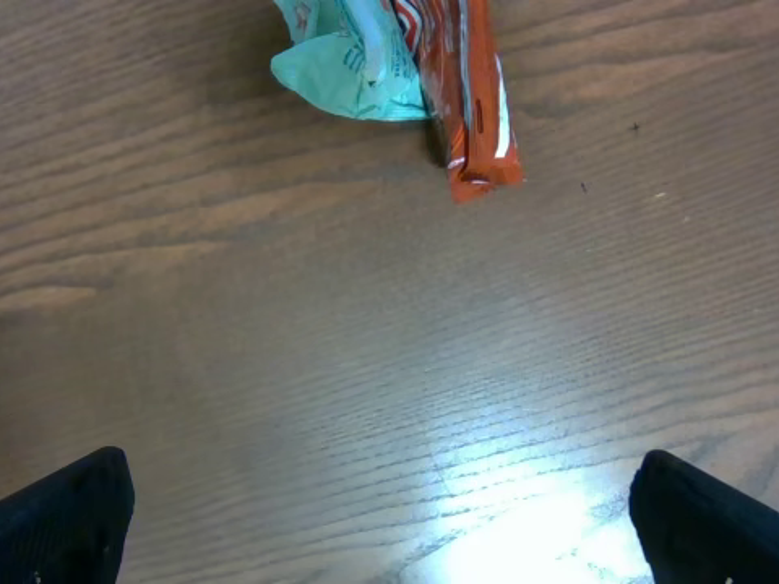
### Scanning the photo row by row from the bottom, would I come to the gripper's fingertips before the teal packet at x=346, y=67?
Yes.

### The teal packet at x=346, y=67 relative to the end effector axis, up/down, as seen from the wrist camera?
6.0 centimeters up.

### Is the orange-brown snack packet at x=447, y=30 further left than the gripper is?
No.

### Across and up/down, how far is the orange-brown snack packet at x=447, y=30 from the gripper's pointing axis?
3.2 centimeters right / 7.5 centimeters up.

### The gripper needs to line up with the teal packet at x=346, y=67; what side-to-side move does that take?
1.2 centimeters left.

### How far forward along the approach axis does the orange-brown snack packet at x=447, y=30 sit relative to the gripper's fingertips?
About 19.2 centimeters.

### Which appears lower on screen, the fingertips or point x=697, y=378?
The fingertips.

